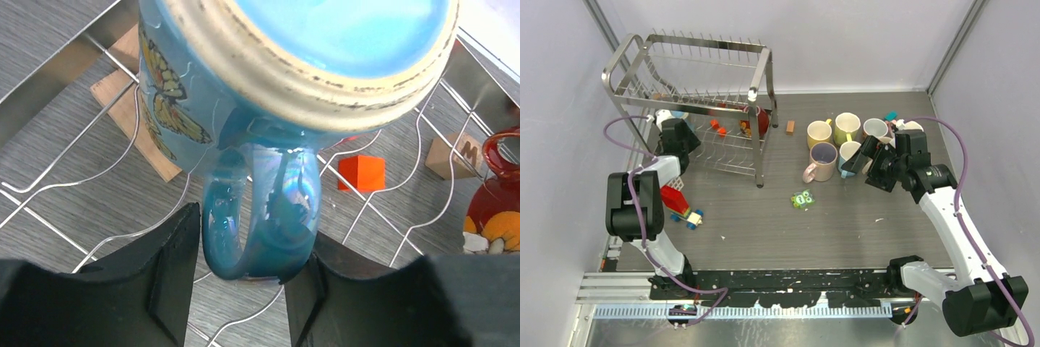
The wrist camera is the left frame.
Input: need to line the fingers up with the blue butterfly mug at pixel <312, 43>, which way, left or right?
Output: right
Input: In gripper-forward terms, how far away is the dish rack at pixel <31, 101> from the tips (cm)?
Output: 3.4 centimeters
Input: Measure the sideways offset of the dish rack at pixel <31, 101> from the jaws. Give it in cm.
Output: left: 9.4 centimeters
